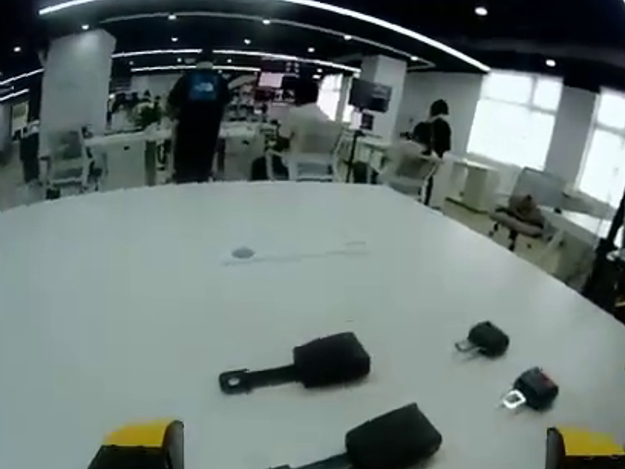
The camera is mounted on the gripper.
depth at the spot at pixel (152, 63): 488.0 centimetres
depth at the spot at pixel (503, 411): 26.4 centimetres
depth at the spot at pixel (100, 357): 30.6 centimetres
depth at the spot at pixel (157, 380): 29.1 centimetres
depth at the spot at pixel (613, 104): 265.8 centimetres
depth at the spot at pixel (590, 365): 31.6 centimetres
